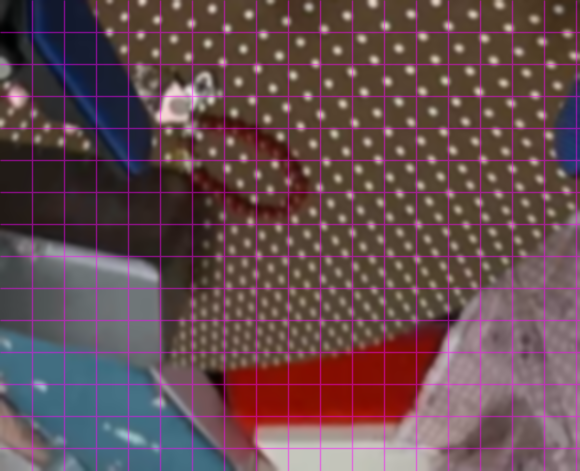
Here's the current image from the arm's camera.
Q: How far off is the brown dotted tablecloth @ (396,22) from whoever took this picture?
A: 7.7 inches.
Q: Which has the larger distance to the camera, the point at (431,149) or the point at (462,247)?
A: The point at (462,247).
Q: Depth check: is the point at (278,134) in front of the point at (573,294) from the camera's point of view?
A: Yes.
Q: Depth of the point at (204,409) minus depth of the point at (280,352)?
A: 33.7 inches.
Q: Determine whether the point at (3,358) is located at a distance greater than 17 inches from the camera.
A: Yes.
